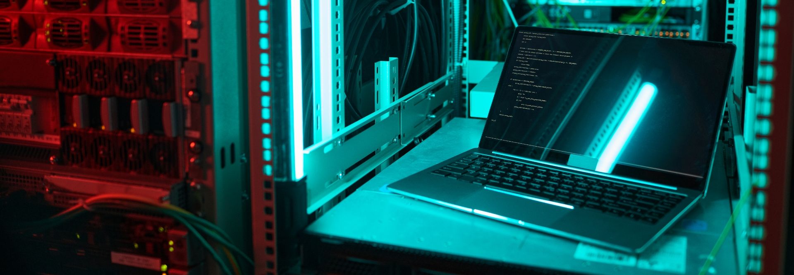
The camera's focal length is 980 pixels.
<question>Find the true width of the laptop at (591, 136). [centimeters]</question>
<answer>32.0 cm</answer>
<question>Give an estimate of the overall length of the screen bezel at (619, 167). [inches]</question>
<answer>11.8 in</answer>
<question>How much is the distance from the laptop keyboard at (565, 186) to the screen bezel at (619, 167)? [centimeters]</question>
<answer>11.1 cm</answer>
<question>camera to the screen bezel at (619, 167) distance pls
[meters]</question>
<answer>1.328 m</answer>
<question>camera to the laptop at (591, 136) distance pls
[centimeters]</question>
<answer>137.9 cm</answer>
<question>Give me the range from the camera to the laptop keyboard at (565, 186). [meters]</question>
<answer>1.262 m</answer>
